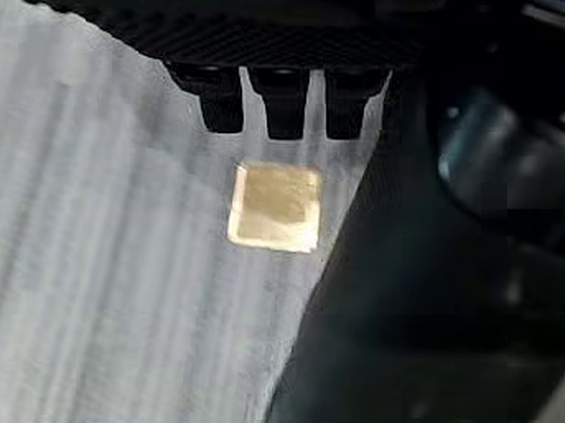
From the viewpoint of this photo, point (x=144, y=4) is 7 cm away.
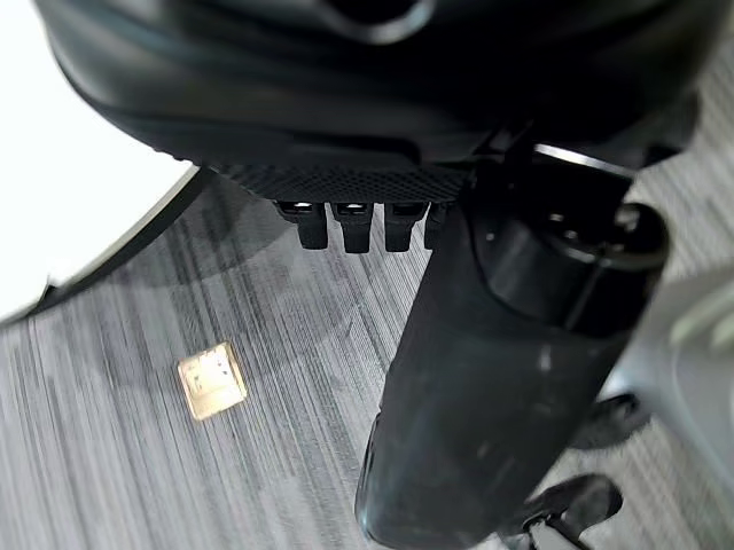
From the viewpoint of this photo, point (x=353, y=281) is 67 cm away.
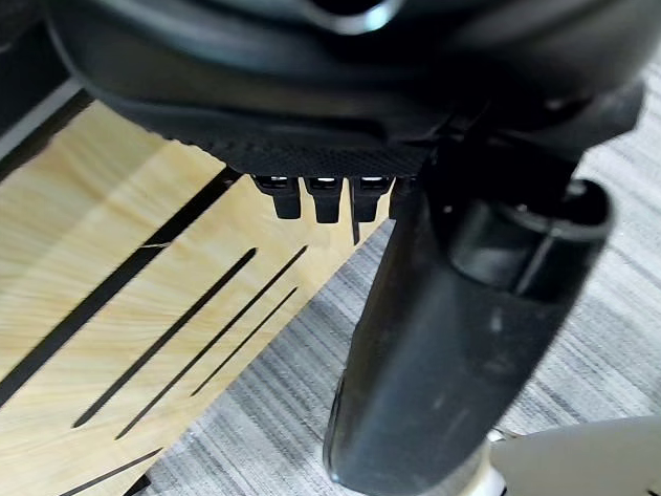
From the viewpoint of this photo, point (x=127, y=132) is 12 cm away.
